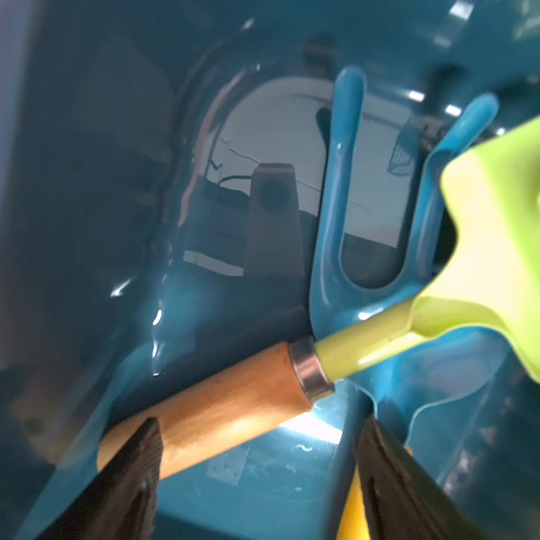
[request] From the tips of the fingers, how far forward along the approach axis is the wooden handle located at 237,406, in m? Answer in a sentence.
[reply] The wooden handle located at 237,406 lies ahead of the gripper tips, along the gripper axis, by 0.014m.
